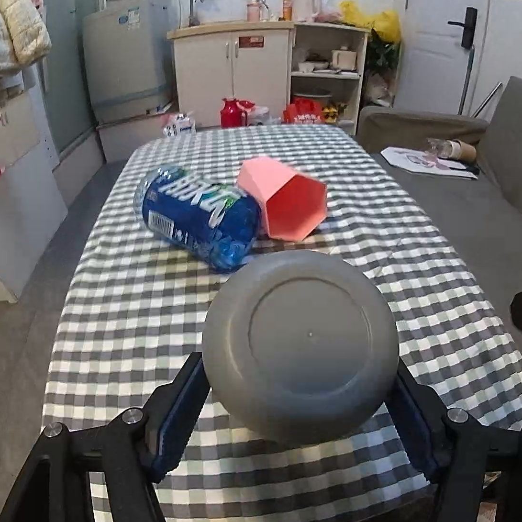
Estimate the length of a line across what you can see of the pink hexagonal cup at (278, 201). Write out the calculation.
Actual span ≈ 6.0 cm
Opposite edges: (264, 230), (295, 169)
Span in the image = √((295 - 264)² + (230 - 169)²) = 68 px
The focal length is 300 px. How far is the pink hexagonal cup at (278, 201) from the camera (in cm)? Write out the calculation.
Distance from the camera = focal length · actual span / span in the image = 300 · 6.0 / 68 = 26.5 cm
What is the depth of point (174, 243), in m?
0.251
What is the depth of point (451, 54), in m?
1.057
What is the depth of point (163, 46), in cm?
125.0
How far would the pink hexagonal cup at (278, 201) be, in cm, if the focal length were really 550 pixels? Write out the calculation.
Distance from the camera = focal length · actual span / span in the image = 550 · 6.0 / 68 = 48.5 cm
